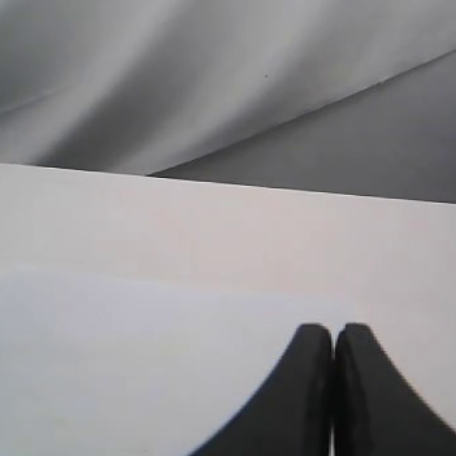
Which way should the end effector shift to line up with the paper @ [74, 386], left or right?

left

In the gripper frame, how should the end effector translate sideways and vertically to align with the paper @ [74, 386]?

left 16.6 cm, down 18.1 cm

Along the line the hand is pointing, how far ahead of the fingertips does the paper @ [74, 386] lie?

approx. 27.1 cm

